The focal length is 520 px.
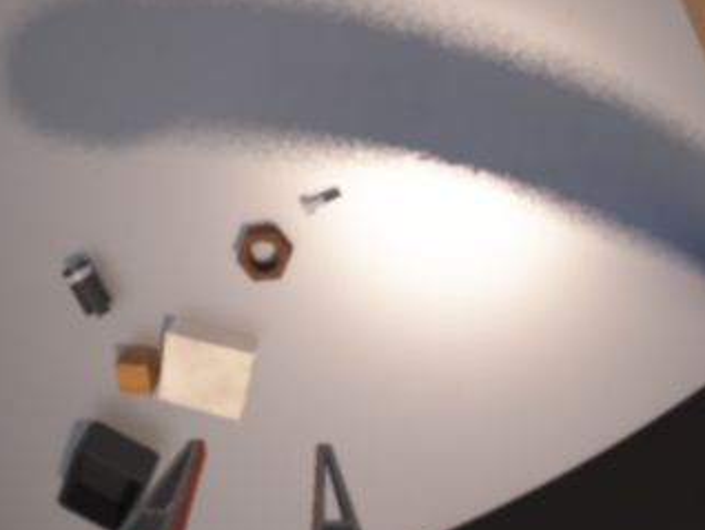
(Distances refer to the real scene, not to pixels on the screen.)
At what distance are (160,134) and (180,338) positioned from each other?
166 mm

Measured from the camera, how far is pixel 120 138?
37.6 centimetres

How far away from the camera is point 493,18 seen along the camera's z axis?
35.0cm

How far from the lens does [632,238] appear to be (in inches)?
16.26

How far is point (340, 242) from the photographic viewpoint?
16.18 inches

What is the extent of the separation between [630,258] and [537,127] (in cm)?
15.1

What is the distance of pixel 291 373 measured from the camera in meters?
0.454

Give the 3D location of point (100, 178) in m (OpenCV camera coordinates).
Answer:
(-0.206, -0.072, 0.387)

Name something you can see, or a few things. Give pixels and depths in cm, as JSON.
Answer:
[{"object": "cube", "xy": [138, 371], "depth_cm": 41.6}, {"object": "battery", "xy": [87, 289], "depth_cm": 39.6}, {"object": "bolt", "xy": [320, 200], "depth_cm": 38.8}, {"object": "tray", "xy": [103, 484], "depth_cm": 50.4}, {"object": "box", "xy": [207, 369], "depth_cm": 41.8}, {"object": "nut", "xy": [260, 267], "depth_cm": 40.6}]

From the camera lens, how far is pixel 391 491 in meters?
0.508

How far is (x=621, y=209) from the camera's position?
1.324 ft

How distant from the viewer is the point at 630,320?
44.2 centimetres

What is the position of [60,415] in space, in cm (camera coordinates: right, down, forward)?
(-30.9, 16.0, 47.3)
